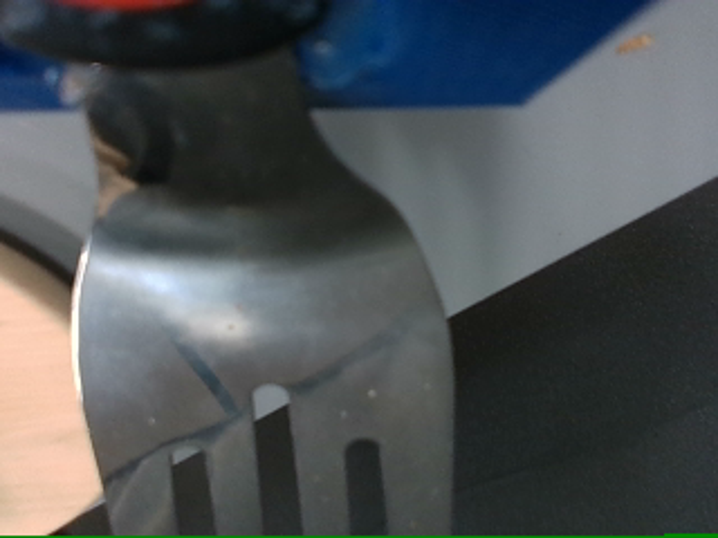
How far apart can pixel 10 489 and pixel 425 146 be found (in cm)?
12.2

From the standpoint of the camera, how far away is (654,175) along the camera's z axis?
0.487 feet

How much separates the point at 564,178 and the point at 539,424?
0.195 meters

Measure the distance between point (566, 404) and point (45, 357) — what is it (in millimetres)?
242

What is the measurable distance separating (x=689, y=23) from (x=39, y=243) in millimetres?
134

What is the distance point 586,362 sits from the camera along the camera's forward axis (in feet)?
1.072

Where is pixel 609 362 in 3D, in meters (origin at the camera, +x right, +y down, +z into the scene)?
(0.111, 0.045, 0.321)

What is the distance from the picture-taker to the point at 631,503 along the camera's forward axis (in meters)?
0.272

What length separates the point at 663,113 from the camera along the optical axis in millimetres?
139

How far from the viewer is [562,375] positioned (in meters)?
0.328

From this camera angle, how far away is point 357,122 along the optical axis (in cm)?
13.3

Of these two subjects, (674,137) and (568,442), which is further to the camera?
(568,442)

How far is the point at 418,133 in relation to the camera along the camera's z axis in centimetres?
13.6

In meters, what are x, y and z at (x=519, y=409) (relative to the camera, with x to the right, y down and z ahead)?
(0.071, 0.068, 0.325)

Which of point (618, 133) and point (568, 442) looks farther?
point (568, 442)

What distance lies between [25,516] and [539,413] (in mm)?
223

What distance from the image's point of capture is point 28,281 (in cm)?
12.9

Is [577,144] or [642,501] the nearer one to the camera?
[577,144]

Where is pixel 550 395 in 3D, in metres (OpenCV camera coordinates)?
(0.085, 0.061, 0.323)

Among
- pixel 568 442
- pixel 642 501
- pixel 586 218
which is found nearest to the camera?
pixel 586 218

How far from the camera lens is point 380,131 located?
0.135 m

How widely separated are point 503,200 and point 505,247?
0.013m

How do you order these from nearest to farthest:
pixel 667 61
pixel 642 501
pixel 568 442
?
pixel 667 61
pixel 642 501
pixel 568 442
